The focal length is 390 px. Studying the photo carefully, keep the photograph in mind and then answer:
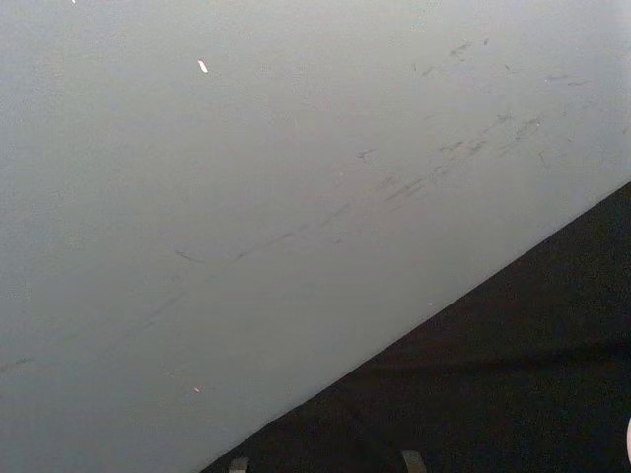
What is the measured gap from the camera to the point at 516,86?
1.525ft

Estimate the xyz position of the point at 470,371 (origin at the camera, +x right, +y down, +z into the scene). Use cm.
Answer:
(15.5, 14.2, 38.9)

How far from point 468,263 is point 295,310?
0.778 feet

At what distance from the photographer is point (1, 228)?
1.093ft

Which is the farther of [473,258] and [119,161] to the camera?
[473,258]

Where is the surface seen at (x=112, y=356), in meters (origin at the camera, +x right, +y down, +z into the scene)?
(-0.205, 0.126, 0.387)

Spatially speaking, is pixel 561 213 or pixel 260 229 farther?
pixel 561 213

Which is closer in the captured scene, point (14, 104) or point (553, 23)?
point (14, 104)

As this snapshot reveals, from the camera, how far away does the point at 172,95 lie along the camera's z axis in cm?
34.7

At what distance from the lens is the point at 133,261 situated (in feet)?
1.221

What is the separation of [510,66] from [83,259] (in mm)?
507

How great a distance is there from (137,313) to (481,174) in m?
0.424

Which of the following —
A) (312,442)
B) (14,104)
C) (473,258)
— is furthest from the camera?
(473,258)

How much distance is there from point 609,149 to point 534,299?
10.95 inches

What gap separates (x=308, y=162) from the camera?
404 millimetres

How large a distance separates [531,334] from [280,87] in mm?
355

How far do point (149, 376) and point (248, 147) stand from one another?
0.260m

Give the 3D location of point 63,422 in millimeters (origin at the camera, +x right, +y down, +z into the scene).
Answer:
(-257, 194, 390)

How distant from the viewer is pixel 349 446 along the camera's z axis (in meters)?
0.374

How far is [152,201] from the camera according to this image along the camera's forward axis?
0.364m

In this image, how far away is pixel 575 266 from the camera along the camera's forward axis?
465mm

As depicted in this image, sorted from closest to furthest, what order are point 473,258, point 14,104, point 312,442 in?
point 14,104, point 312,442, point 473,258

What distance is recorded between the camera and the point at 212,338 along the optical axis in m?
0.416
